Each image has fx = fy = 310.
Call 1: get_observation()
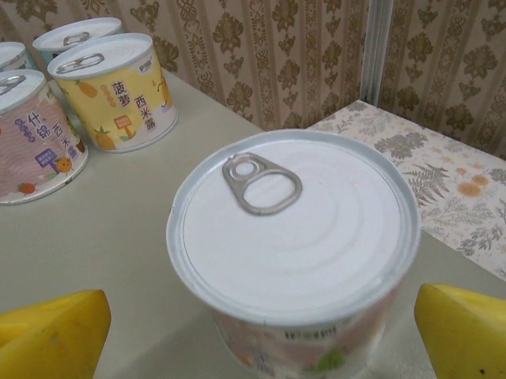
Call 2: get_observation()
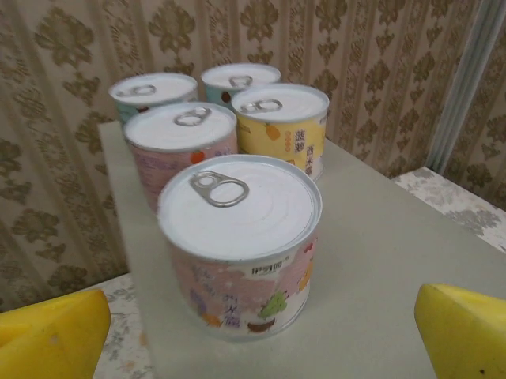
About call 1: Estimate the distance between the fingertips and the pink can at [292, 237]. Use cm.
About 2.4 centimeters straight-line.

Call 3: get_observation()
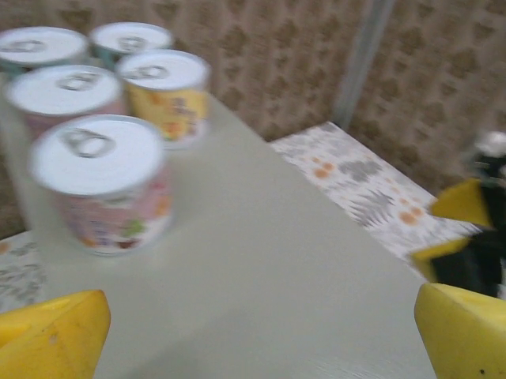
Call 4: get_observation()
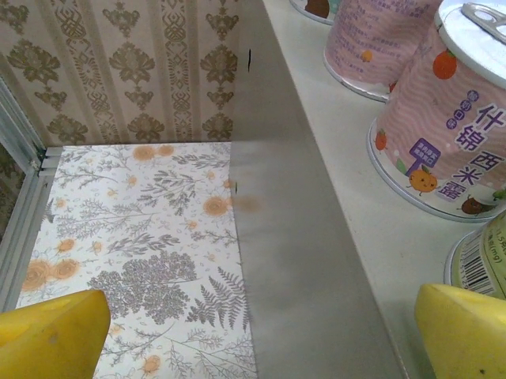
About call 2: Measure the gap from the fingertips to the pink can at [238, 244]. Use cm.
About 3.1 centimeters.

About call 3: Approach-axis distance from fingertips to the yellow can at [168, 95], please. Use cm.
18.8 centimeters ahead.

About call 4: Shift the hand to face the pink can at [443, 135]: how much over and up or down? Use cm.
Needs 6.7 centimeters right and 4.1 centimeters up to point at the pink can at [443, 135].

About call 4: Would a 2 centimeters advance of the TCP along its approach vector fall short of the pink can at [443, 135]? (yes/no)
yes

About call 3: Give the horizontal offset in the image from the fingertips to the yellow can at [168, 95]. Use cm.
About 7.4 centimeters left.

